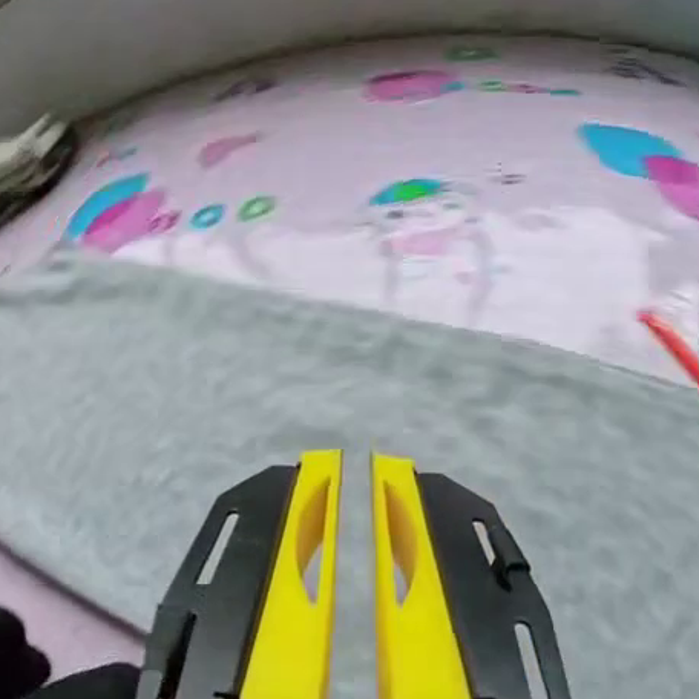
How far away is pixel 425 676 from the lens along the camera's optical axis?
0.172ft

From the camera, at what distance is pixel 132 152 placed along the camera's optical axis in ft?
2.305

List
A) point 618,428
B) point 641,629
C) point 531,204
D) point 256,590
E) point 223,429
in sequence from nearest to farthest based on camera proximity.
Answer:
1. point 256,590
2. point 641,629
3. point 618,428
4. point 223,429
5. point 531,204

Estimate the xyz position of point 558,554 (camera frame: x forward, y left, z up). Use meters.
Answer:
(0.209, -0.122, -0.113)

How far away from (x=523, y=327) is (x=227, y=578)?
0.300 m

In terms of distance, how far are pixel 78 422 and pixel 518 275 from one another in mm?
408

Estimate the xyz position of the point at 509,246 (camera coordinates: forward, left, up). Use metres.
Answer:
(0.374, -0.142, 0.097)

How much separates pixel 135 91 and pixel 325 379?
3.421 ft

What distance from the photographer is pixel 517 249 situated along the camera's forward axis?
0.370 meters

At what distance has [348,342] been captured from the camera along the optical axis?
1.084ft

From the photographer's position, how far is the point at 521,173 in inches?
17.22

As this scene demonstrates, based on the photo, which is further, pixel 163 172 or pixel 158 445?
pixel 163 172

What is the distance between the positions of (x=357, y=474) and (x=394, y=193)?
12.16 inches

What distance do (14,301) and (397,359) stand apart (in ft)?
1.743

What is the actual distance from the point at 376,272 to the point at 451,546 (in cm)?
32.1

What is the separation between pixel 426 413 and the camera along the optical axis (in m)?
0.281

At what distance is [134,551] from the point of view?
0.262 metres

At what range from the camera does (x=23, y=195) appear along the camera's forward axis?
0.715m

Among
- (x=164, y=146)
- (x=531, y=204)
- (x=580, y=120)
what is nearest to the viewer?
(x=531, y=204)

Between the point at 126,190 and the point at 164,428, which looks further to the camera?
the point at 126,190

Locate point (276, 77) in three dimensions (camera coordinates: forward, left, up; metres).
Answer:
(0.758, 0.138, 0.531)

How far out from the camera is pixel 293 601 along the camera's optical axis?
0.066 meters
